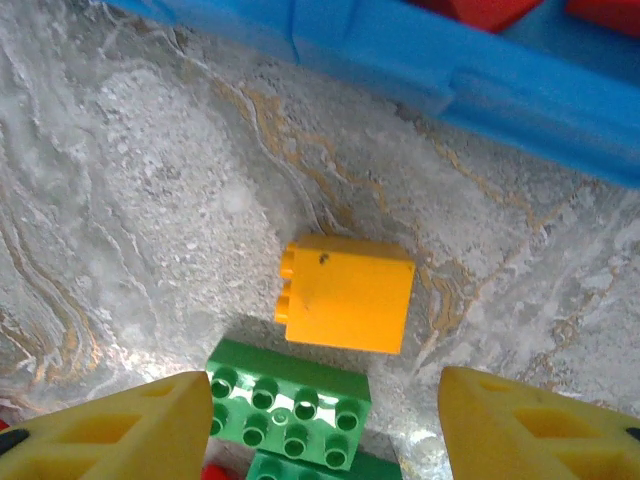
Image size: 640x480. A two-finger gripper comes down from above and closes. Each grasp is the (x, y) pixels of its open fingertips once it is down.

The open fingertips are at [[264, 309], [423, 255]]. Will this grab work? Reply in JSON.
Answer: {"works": true}

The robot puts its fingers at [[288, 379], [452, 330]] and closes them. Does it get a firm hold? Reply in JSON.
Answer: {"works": false, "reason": "slips"}

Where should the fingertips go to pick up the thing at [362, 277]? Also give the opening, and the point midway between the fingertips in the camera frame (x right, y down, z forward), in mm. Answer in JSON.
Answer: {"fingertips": [[329, 352], [352, 210]], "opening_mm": 57, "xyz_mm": [7, 17, 151]}

